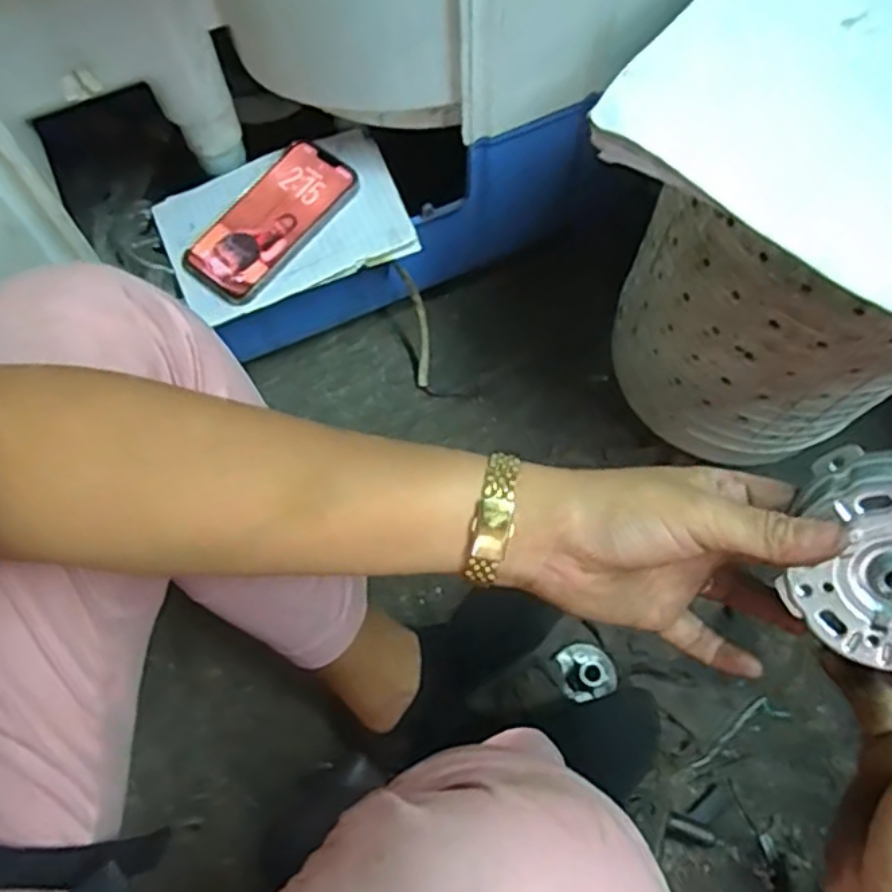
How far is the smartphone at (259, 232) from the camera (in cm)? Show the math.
Opposite edges: (334, 156), (206, 285)
Real span across the view ≈ 16.3 cm
Span in the image = sqrt((334 - 206)^2 + (285 - 156)^2) = 182 px
Focal length ≈ 760 px
Distance = focal length * real span / span in the image = 760 * 16.3 / 182 = 68.1 cm
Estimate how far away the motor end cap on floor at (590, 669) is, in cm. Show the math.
Opposite edges: (559, 672), (617, 672)
Real span across the view ≈ 5.2 cm
Span in the image = 617 - 559 = 58 px
Distance = focal length * real span / span in the image = 760 * 5.2 / 58 = 68.1 cm
